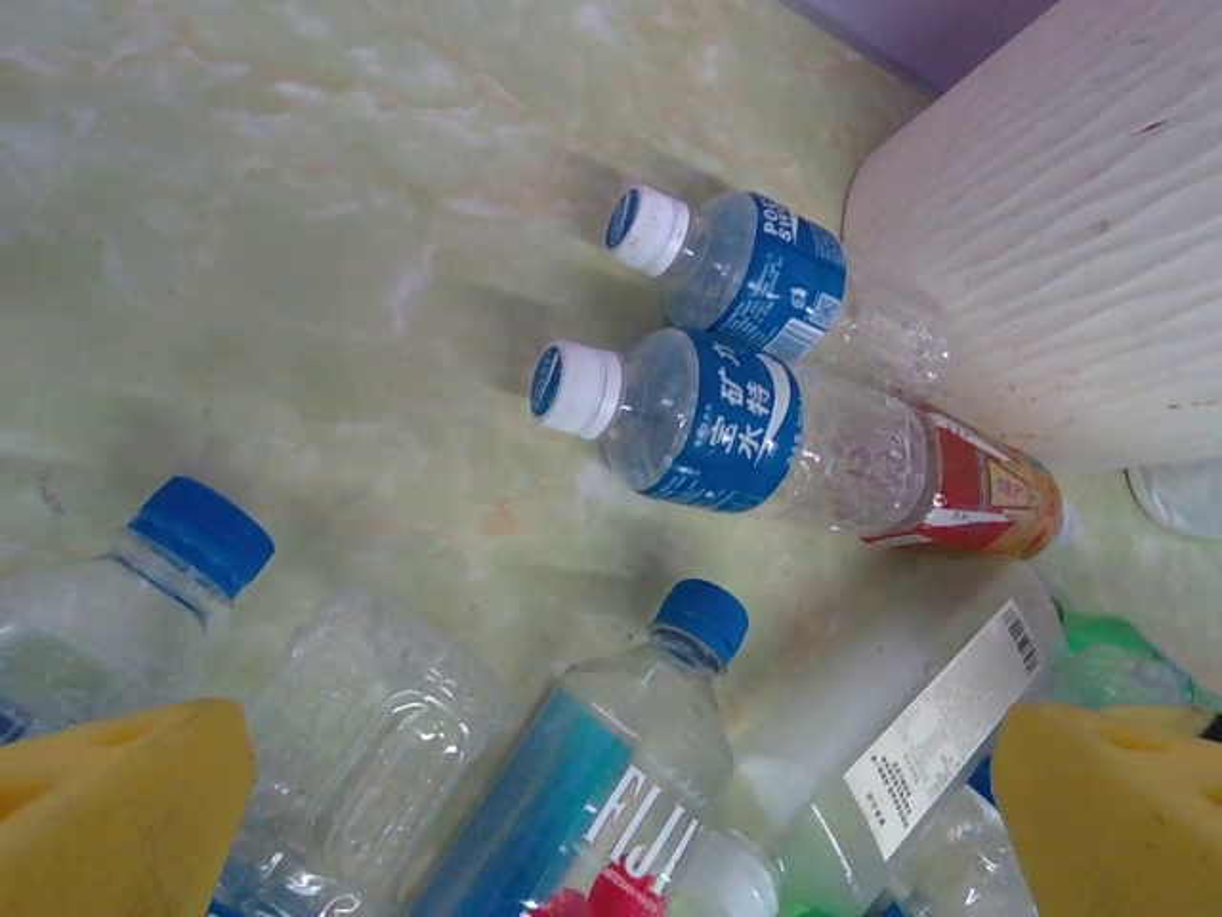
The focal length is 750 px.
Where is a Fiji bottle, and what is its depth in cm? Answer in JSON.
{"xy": [594, 824], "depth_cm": 20.5}
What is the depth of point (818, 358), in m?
0.306
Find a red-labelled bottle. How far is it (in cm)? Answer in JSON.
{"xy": [965, 488], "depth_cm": 31.4}
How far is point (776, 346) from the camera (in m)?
0.301
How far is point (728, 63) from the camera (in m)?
0.390
